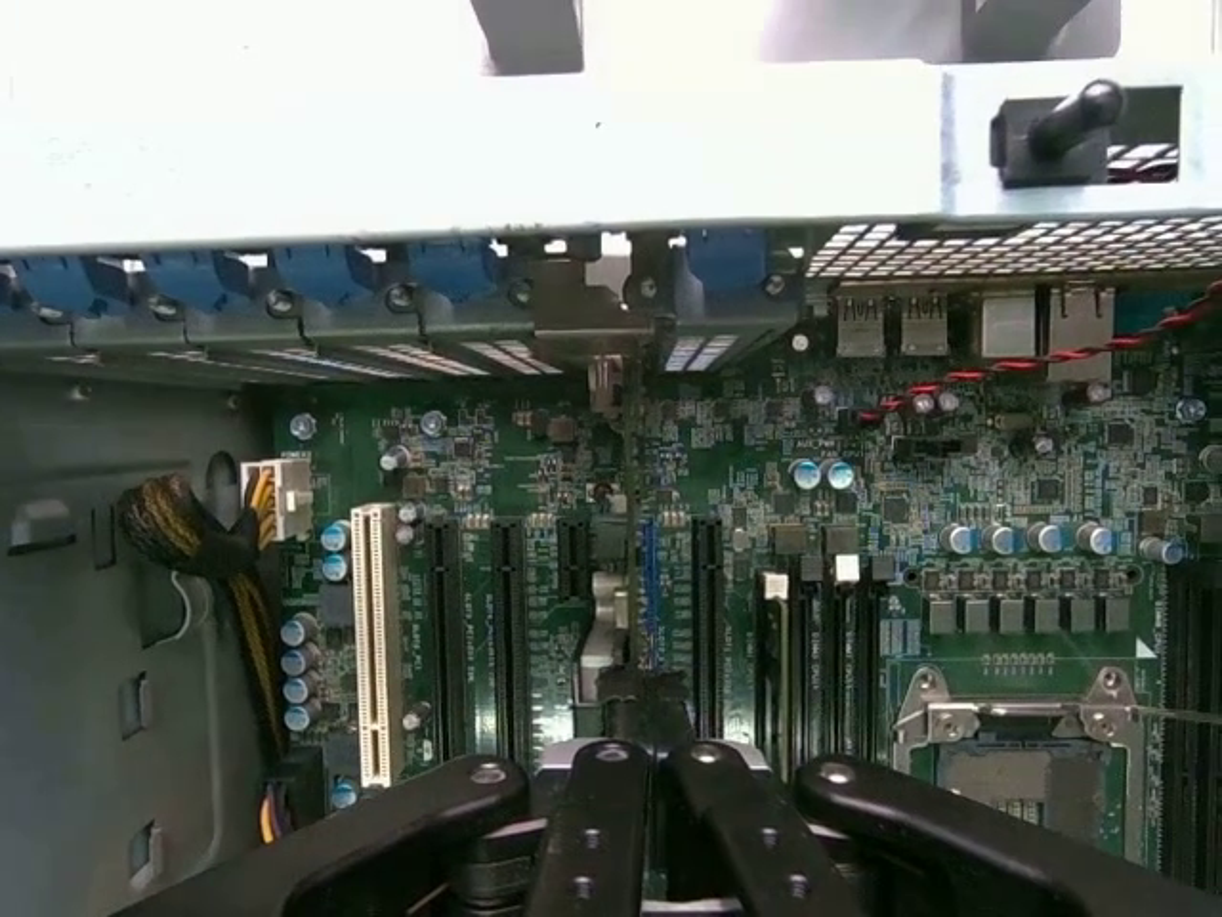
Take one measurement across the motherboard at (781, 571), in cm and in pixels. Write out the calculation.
Physical size ≈ 26.6 cm
Edges: (310, 539), (1171, 599)
Size in the image = √((1171 − 310)² + (599 − 539)²) = 863 px
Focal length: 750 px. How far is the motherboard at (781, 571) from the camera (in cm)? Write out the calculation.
Depth = focal length × physical size / size in the image = 750 × 26.6 / 863 = 23.1 cm
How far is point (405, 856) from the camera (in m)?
0.088
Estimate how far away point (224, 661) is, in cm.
22.1
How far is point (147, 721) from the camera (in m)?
0.187
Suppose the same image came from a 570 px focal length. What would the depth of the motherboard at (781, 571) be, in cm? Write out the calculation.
Depth = focal length × physical size / size in the image = 570 × 26.6 / 863 = 17.6 cm
